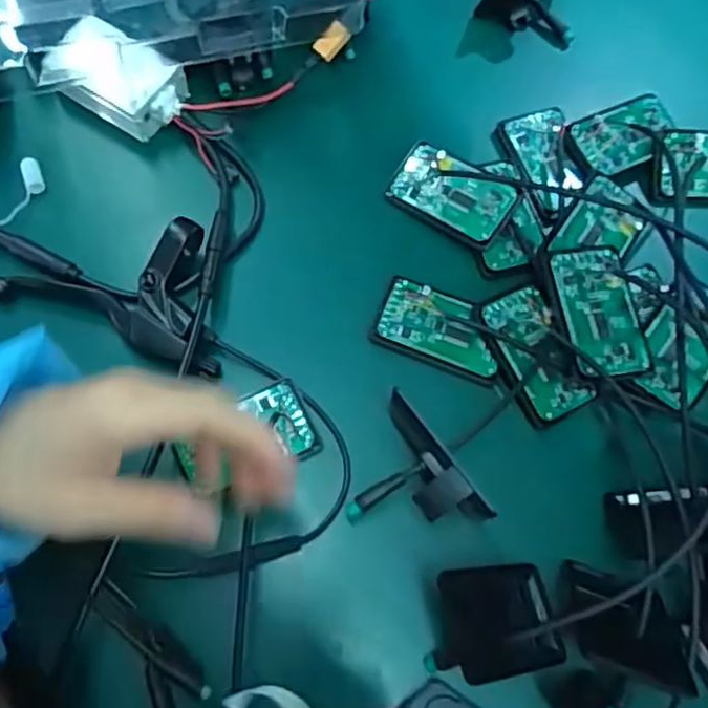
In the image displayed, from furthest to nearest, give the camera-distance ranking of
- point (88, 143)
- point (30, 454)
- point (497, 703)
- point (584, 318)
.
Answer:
point (88, 143) → point (584, 318) → point (497, 703) → point (30, 454)

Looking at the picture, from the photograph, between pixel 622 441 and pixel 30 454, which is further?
pixel 622 441

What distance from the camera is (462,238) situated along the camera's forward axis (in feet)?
1.461

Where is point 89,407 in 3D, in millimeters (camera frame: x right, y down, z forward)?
(-98, 20, 245)

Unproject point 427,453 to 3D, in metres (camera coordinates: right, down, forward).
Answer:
(0.038, 0.052, 0.371)

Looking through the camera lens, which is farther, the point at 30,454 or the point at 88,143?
the point at 88,143

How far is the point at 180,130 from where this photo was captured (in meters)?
0.456

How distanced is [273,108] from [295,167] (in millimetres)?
46

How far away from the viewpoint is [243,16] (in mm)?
410

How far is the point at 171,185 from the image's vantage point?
49.1cm

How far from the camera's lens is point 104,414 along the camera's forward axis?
0.801 ft

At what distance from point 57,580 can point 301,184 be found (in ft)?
0.990

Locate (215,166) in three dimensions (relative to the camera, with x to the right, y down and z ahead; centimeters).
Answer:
(-9.6, -13.0, 45.6)

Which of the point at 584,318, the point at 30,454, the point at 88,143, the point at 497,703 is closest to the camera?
the point at 30,454

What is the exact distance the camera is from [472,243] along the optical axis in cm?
44.3

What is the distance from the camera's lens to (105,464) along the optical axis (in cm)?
25.0

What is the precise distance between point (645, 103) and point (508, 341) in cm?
21.1

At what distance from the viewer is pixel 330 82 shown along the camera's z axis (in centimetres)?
49.2

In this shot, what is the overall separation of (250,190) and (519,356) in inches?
8.34

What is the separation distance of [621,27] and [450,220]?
26.6cm

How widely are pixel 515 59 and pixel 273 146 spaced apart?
19.6 cm

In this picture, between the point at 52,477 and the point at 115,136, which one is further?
the point at 115,136

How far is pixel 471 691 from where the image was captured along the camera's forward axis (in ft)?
1.195
